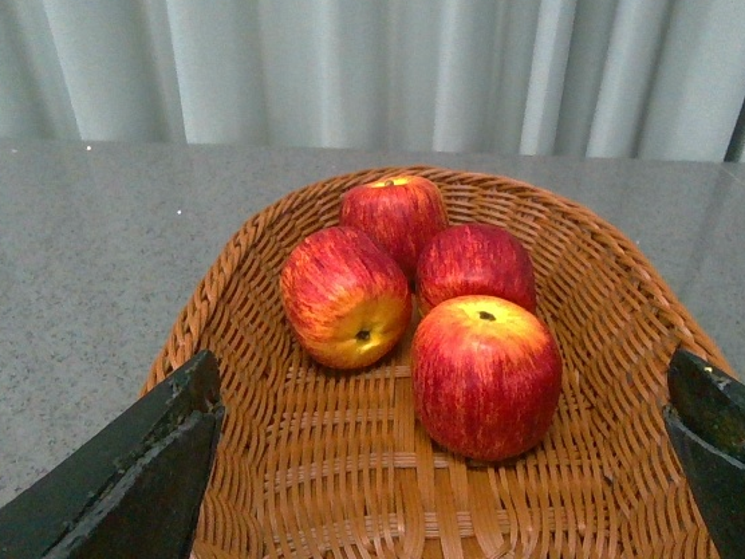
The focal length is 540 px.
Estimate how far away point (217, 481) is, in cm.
20.9
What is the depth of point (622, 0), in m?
0.56
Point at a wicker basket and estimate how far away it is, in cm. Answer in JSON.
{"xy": [247, 258], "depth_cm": 30.3}
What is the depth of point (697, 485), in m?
0.09
